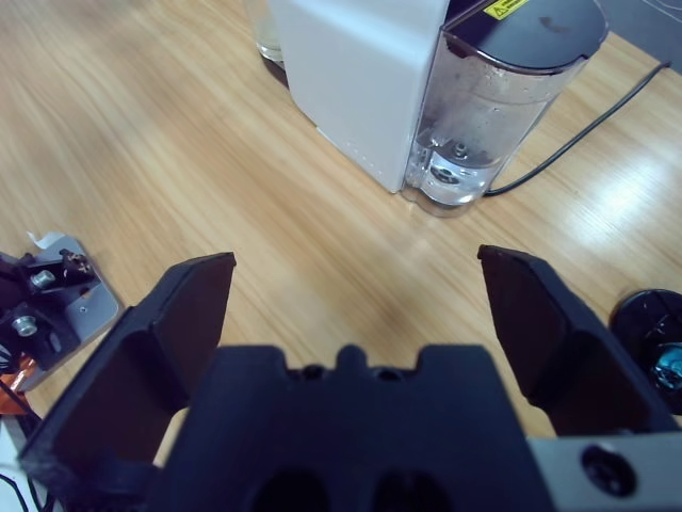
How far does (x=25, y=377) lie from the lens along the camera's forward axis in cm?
25.8

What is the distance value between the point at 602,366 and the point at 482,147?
0.200 meters

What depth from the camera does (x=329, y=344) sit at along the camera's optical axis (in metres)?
0.282

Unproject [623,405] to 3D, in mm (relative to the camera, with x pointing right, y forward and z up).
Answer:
(55, 62, -27)

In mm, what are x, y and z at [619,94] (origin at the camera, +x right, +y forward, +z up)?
(336, 384, 221)

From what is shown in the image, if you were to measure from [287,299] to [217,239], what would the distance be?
96 mm

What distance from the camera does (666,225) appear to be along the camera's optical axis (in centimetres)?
32.2

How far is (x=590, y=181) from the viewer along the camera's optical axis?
340 millimetres

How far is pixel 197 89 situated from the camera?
1.275ft

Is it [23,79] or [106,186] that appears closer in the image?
[106,186]

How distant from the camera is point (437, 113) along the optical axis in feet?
0.737

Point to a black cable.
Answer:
(575, 140)

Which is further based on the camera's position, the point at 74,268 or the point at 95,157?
the point at 95,157

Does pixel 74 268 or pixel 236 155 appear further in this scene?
pixel 236 155

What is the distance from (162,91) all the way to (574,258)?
505mm

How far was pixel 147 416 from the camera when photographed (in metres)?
0.075

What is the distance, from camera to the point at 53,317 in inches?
10.58

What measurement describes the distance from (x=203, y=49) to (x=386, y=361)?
455 mm
